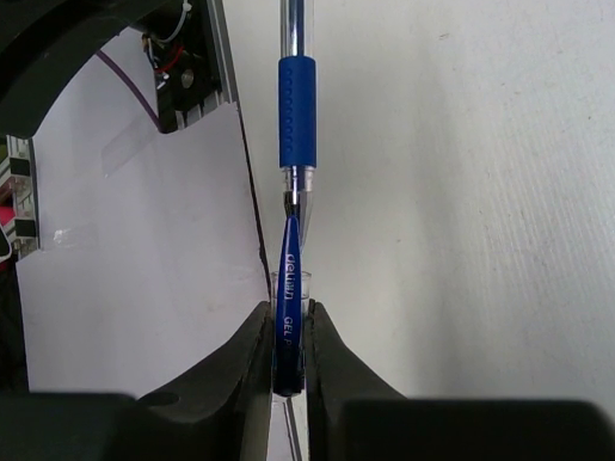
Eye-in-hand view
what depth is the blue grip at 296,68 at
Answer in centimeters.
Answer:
12
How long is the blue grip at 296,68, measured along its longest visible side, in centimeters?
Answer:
3
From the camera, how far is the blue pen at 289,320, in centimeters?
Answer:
12
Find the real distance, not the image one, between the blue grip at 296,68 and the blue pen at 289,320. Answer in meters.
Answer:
0.07
